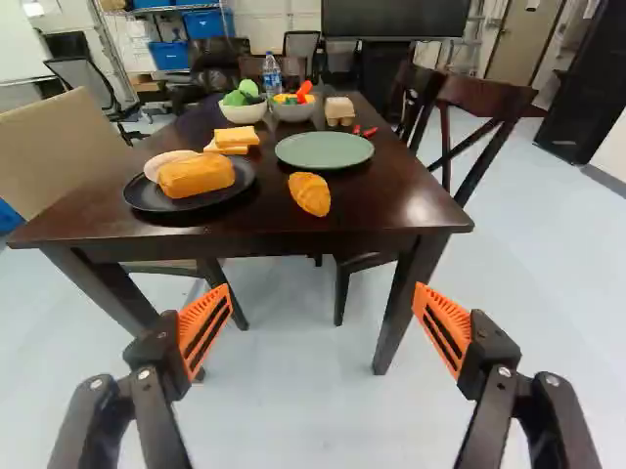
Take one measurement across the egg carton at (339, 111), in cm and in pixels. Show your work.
Actual size ≈ 9.9 cm
Edges: (325, 111), (354, 111)
Size in pixels = 354 - 325 = 29 px
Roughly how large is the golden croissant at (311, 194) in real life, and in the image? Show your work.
Actual size ≈ 7.6 cm
Edges: (290, 194), (330, 194)
Size in pixels = 330 - 290 = 40 px
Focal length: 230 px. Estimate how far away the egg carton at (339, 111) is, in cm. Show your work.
Distance = focal length * actual size / size in pixels = 230 * 9.9 / 29 = 78.5 cm
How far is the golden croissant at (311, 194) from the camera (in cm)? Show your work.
Distance = focal length * actual size / size in pixels = 230 * 7.6 / 40 = 43.7 cm
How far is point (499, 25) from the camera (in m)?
3.449
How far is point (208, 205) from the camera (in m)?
0.423
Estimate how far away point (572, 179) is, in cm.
212.5
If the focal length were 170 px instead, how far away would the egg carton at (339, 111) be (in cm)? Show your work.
Distance = focal length * actual size / size in pixels = 170 * 9.9 / 29 = 58.0 cm
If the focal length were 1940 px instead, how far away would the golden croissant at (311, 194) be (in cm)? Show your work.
Distance = focal length * actual size / size in pixels = 1940 * 7.6 / 40 = 368.6 cm
